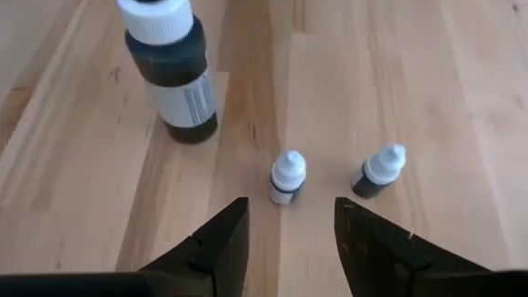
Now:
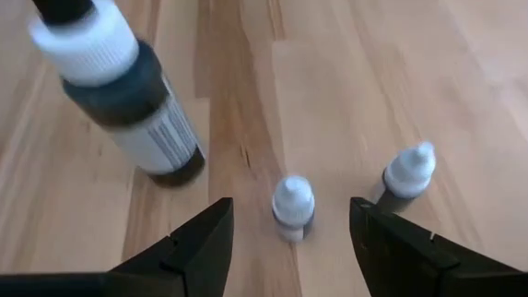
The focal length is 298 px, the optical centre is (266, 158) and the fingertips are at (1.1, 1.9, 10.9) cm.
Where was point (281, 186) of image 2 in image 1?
[282, 157]
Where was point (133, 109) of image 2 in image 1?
[177, 72]
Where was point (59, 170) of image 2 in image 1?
[87, 109]
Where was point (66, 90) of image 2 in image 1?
[127, 44]
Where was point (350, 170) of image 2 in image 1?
[338, 155]
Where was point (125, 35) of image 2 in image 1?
[187, 13]
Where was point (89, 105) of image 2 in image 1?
[144, 61]
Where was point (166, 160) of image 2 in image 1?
[190, 120]
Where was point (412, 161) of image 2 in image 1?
[388, 156]
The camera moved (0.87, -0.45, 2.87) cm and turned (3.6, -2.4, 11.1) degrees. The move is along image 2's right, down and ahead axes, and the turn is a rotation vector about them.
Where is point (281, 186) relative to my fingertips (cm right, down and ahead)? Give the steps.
Match in image 1: (282, 157)
Lens distortion: small
Corrected for the turn = (282, 157) rotated by (-3.6, 2.4, -11.1) degrees = (296, 171)
Disparity in x = 296 - 281 = 15 px
Pixels from centre = 296 - 266 = 30 px
Depth = (focal length * move right - pixels from centre * move ahead) / disparity = (298 * 0.87 - 30 * 2.87) / 15 = (259.26 - 86.1) / 15 = 173.16 / 15 = 11.5 cm
Right of the camera = (x - centre x) * depth / focal length = (281 - 266) * 11.5 / 298 = 0.6 cm
Down from the camera = (y - centre y) * depth / focal length = (186 - 158) * 11.5 / 298 = 1.1 cm
From the fingertips = (right, down, depth) - fingertips = (0.6, 1.1, 11.5) - (1.1, 1.9, 10.9) = (-0.5, -0.8, 0.6) cm
Between the fingers? maybe
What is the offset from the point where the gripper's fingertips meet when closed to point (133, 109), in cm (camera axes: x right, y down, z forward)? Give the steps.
Match in image 1: (177, 72)
Lens distortion: small
Corrected for the turn = (177, 72) rotated by (-3.6, 2.4, -11.1) degrees = (179, 110)
Disparity in x = 179 - 133 = 46 px
Pixels from centre = 179 - 266 = -87 px
Depth = (focal length * move right - pixels from centre * move ahead) / disparity = (298 * 0.87 - (-87) * 2.87) / 46 = (259.26 - (-249.69)) / 46 = 508.95 / 46 = 11.1 cm
Right of the camera = (x - centre x) * depth / focal length = (133 - 266) * 11.1 / 298 = -5.0 cm
Down from the camera = (y - centre y) * depth / focal length = (109 - 158) * 11.1 / 298 = -1.8 cm
From the fingertips = (right, down, depth) - fingertips = (-5.0, -1.8, 11.1) - (1.1, 1.9, 10.9) = (-6.1, -3.7, 0.2) cm
Between the fingers? no
